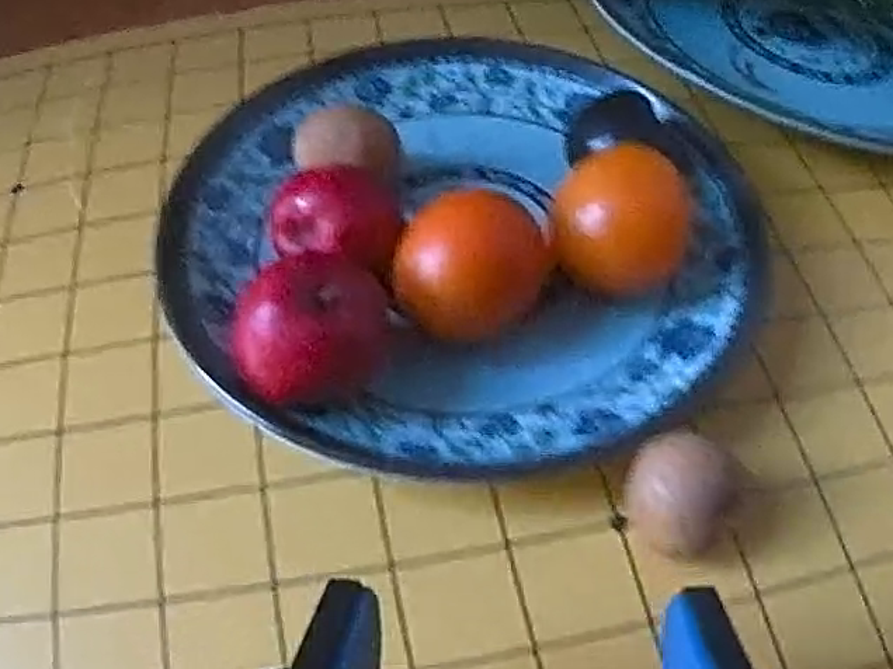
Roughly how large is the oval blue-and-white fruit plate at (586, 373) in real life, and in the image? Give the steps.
Actual span ≈ 14.5 cm
Edge pixels: (156, 258), (767, 258)
Span in pixels = 767 − 156 = 611 px
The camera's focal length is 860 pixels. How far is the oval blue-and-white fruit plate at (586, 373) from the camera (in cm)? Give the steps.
Depth = focal length × actual span ÷ span in pixels = 860 × 14.5 ÷ 611 = 20.4 cm
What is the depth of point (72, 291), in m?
0.200
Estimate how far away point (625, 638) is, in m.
0.161
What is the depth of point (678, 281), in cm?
20.8
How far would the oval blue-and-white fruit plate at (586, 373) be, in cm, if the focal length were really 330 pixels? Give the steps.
Depth = focal length × actual span ÷ span in pixels = 330 × 14.5 ÷ 611 = 7.8 cm
